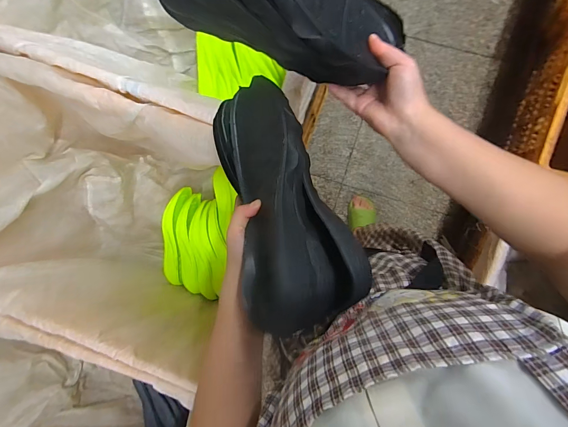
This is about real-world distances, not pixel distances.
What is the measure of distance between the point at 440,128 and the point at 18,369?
110.4 centimetres

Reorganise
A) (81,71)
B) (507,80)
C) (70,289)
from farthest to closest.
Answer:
(507,80) → (70,289) → (81,71)

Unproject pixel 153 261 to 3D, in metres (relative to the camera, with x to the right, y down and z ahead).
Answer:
(-0.401, 0.147, 0.981)

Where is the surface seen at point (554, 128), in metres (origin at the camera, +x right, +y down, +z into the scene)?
(0.633, -0.200, 0.745)

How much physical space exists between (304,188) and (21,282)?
25.76 inches

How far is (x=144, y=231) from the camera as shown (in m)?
0.95

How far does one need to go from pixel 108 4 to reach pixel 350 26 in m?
0.75

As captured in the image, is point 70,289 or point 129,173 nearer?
point 70,289

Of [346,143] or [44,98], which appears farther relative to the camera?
[346,143]

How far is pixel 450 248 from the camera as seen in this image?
49.35 inches

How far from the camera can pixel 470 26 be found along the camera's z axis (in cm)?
124.0

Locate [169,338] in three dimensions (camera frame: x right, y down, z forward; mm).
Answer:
(-245, 267, 681)

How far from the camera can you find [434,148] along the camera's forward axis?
34.0 cm

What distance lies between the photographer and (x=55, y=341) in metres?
0.61

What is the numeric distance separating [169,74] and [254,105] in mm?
500

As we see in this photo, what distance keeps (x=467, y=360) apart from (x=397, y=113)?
0.829 ft

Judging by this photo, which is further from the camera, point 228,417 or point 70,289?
point 70,289

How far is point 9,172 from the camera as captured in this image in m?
0.69

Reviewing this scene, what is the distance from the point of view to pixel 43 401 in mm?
830

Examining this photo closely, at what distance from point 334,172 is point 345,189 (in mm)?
83

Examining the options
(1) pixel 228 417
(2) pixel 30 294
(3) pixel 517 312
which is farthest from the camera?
(2) pixel 30 294

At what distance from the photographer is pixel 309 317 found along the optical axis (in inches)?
12.32

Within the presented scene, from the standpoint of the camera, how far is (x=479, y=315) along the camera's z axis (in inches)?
8.77
